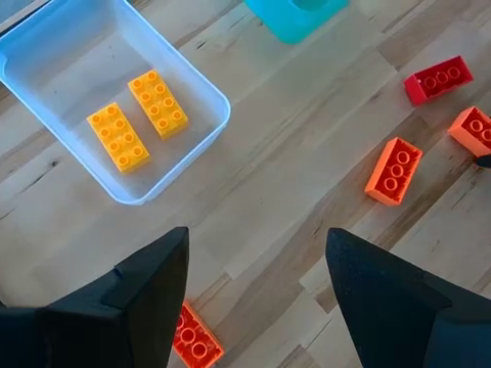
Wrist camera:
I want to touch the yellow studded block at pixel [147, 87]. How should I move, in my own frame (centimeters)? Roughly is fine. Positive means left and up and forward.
[10, 4, 25]
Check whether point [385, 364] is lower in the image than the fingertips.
yes
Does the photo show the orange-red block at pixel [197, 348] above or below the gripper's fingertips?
below
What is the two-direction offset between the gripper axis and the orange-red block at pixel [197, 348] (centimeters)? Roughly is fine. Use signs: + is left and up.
[4, -18]
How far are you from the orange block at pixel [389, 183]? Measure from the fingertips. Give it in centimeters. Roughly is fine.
28
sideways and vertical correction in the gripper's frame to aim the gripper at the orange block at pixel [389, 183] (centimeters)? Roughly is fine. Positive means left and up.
[-15, -6]
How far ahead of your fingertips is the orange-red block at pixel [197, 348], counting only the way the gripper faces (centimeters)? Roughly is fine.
13
